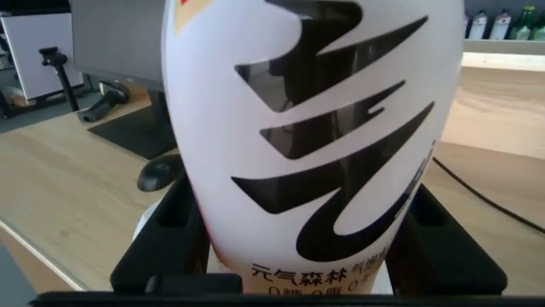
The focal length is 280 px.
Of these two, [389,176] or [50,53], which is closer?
[389,176]

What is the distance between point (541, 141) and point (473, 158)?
0.098 m

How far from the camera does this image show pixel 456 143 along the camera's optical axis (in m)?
0.497

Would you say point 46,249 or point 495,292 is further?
point 46,249

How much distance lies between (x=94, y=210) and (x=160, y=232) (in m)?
0.385

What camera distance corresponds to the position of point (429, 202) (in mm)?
88

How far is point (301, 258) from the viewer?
7.2cm

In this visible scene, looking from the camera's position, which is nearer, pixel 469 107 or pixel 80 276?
pixel 80 276

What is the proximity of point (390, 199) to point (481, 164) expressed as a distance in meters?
0.480

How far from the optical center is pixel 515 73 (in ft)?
1.350

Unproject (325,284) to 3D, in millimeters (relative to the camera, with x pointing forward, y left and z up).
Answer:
(78, -15, -37)

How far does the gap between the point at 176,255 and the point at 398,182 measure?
0.057m

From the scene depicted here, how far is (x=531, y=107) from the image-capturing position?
0.421 metres

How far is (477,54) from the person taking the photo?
0.351 meters

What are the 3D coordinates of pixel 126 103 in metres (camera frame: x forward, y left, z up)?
(0.744, 0.386, 0.132)

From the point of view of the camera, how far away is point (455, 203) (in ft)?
1.183

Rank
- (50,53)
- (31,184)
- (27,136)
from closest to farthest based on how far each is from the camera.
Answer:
(31,184)
(27,136)
(50,53)

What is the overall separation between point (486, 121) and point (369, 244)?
0.516 metres

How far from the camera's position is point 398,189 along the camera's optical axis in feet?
0.213

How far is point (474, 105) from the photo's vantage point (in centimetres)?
45.8

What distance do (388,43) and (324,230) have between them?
0.043 metres

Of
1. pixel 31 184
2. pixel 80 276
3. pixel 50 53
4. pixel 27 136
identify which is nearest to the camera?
pixel 80 276

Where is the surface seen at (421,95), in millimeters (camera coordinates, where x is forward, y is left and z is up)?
(54, -29, 11)
